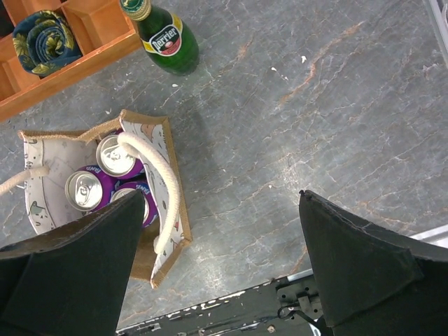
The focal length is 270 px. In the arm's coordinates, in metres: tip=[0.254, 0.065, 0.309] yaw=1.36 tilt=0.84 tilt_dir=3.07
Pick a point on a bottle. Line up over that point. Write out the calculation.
Bottle: at (169, 41)
Where the gripper would land: (248, 168)
Offset right in the image ≈ -0.089 m
Offset up in the image ≈ 0.157 m
Image right, in the arm's axes = (cos(yaw), sin(yaw)) = (cos(1.36), sin(1.36)) = (0.209, 0.978)
Image up, in the arm's axes = (-sin(yaw), cos(yaw)) = (-0.978, 0.209)
Move = offset right × image right + offset up × image up = -0.089 × (0.209, 0.978) + 0.157 × (-0.978, 0.209) = (-0.172, -0.054) m
New position = tip + move = (0.254, 0.065) + (-0.172, -0.054) = (0.082, 0.011) m
Distance to move = √((-0.172)² + (-0.054)²) = 0.180 m
Lined up already (within 0.02 m)? 0.180 ≥ 0.02, so no
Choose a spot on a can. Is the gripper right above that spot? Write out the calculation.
Can: at (91, 188)
Where the gripper would land: (248, 168)
Offset right in the image ≈ -0.201 m
Offset up in the image ≈ -0.022 m
Image right, in the arm's axes = (cos(yaw), sin(yaw)) = (cos(1.36), sin(1.36)) = (0.209, 0.978)
Image up, in the arm's axes = (-sin(yaw), cos(yaw)) = (-0.978, 0.209)
Move = offset right × image right + offset up × image up = -0.201 × (0.209, 0.978) + (-0.022) × (-0.978, 0.209) = (-0.020, -0.201) m
New position = tip + move = (0.254, 0.065) + (-0.020, -0.201) = (0.234, -0.136) m
Distance to move = √((-0.020)² + (-0.201)²) = 0.202 m
Lined up (within 0.02 m)? 0.202 ≥ 0.02, so no
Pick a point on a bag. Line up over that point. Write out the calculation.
Bag: at (54, 154)
Where the gripper would land: (248, 168)
Offset right in the image ≈ -0.251 m
Offset up in the image ≈ 0.022 m
Image right, in the arm's axes = (cos(yaw), sin(yaw)) = (cos(1.36), sin(1.36)) = (0.209, 0.978)
Image up, in the arm's axes = (-sin(yaw), cos(yaw)) = (-0.978, 0.209)
Move = offset right × image right + offset up × image up = -0.251 × (0.209, 0.978) + 0.022 × (-0.978, 0.209) = (-0.074, -0.241) m
New position = tip + move = (0.254, 0.065) + (-0.074, -0.241) = (0.180, -0.176) m
Distance to move = √((-0.074)² + (-0.241)²) = 0.252 m
Lined up already (within 0.02 m)? 0.252 ≥ 0.02, so no
